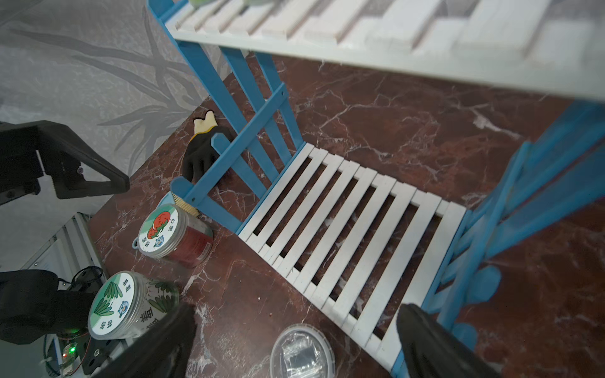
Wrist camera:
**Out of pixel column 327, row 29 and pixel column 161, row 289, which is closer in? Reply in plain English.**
Depth-wise, of pixel column 327, row 29 and pixel column 161, row 289, the nearer is pixel column 327, row 29.

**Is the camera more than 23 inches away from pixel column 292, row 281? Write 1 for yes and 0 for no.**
0

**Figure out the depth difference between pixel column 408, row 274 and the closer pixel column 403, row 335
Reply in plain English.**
Relative to pixel column 403, row 335, pixel column 408, row 274 is further back by 7.1 inches.

